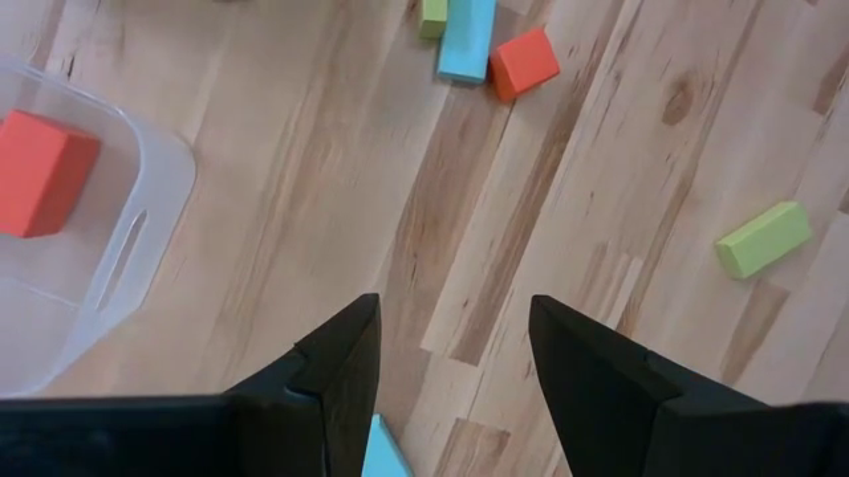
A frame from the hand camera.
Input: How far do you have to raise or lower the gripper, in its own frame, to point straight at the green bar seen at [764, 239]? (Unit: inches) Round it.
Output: Shift 2 inches down.
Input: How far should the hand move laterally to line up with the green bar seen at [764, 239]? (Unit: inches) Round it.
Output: Roughly 9 inches to the right.
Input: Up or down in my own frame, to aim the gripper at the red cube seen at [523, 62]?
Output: Move up.
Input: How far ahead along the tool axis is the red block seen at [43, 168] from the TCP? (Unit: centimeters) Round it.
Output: 12 centimeters from the fingertips.
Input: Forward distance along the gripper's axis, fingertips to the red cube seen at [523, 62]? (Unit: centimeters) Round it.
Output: Roughly 18 centimeters.
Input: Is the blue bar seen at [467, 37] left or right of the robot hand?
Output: Confirmed: right.
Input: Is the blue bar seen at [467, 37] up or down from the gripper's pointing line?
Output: Go up.
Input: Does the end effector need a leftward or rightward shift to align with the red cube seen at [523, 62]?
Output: The red cube seen at [523, 62]? right.
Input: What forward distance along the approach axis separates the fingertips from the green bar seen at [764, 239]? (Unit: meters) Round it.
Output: 0.19 meters from the fingertips.
